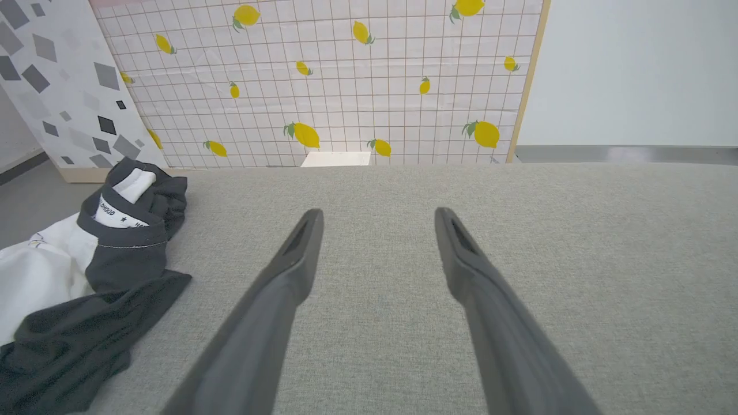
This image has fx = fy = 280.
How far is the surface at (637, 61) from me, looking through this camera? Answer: 33.9 inches
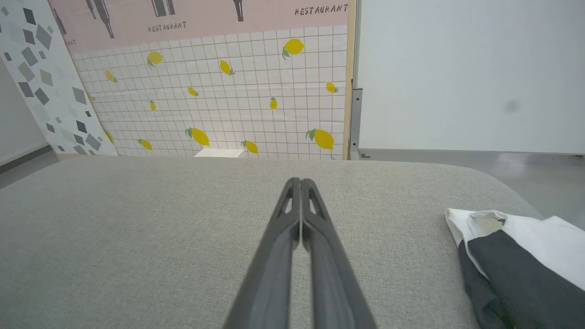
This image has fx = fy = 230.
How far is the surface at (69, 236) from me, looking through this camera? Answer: 11.8 inches
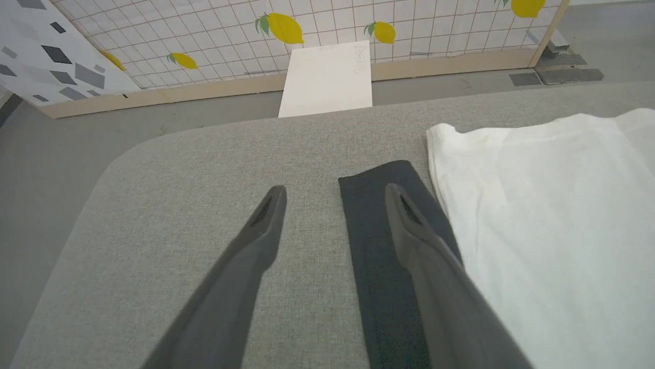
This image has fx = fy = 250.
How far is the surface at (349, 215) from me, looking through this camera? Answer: 7.8 inches
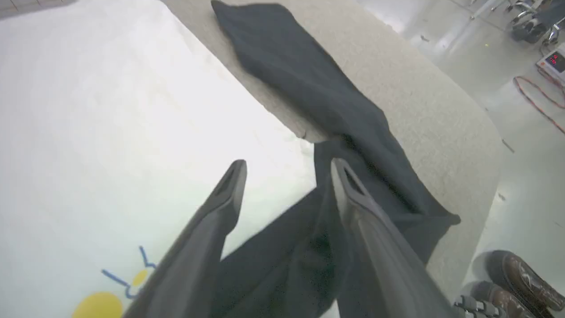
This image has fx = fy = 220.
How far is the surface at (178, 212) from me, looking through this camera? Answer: 5.7 inches
